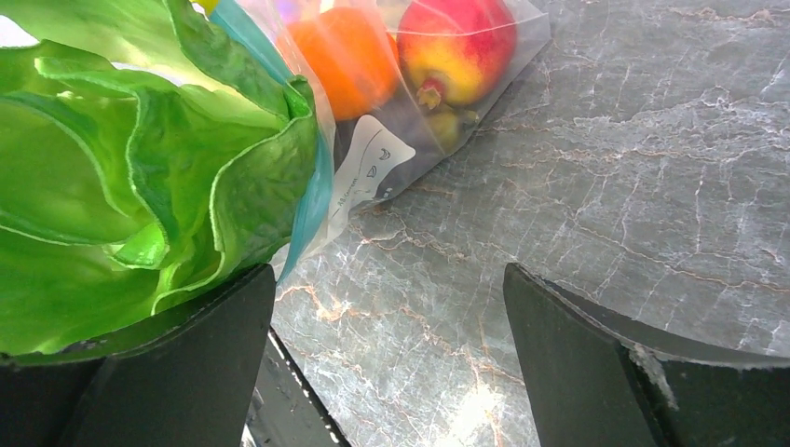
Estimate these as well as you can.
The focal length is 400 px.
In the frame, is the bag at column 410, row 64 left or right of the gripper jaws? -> Right
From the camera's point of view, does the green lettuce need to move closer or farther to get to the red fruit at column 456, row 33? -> Farther
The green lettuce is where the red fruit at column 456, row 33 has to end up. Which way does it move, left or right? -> Left
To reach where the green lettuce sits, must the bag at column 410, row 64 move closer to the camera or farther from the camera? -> Closer
